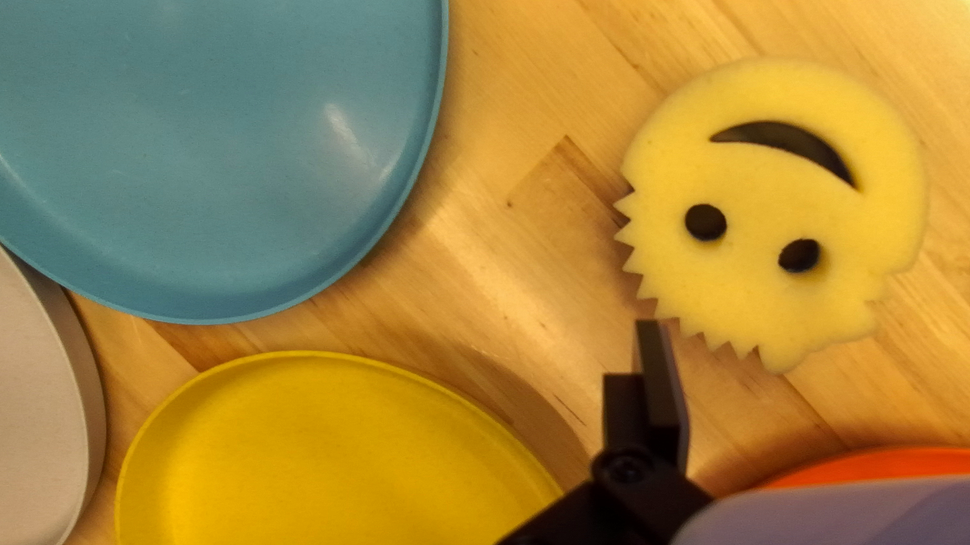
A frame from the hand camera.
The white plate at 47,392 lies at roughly 33.7 cm from the camera.
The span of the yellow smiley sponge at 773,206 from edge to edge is 9.4 cm.
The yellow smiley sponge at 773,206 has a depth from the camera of 21.6 cm.
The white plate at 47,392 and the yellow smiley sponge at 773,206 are 36.5 cm apart.
